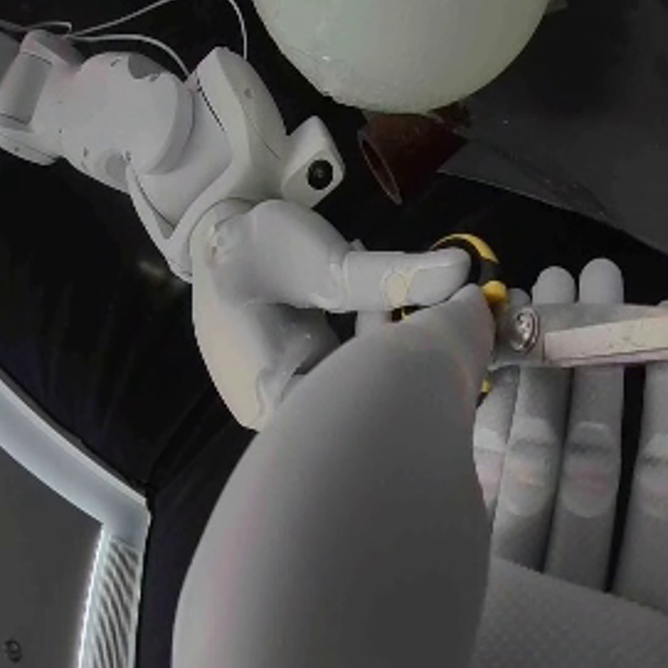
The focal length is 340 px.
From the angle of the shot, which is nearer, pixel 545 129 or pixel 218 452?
pixel 545 129

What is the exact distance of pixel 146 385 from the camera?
4.410 feet

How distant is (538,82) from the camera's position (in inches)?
8.36

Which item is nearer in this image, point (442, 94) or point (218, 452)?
point (442, 94)

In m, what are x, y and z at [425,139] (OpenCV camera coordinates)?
(0.089, -0.169, 0.329)

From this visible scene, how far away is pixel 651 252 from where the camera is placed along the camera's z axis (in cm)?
17.5

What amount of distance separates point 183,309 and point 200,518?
0.614 meters

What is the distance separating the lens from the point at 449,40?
121 millimetres

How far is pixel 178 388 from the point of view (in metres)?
1.354

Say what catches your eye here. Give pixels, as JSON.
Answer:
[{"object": "blades", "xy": [624, 331]}]

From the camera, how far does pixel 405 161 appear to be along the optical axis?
1.128 feet

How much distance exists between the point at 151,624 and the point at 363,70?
5.273 ft

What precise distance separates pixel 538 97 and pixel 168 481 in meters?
1.850

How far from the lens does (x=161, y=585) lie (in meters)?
1.163

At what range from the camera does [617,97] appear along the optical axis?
146 millimetres

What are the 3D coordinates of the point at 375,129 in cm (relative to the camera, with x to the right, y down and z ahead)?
(3.8, -17.7, 33.9)

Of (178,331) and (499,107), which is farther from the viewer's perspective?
(178,331)

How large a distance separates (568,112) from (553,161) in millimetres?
51
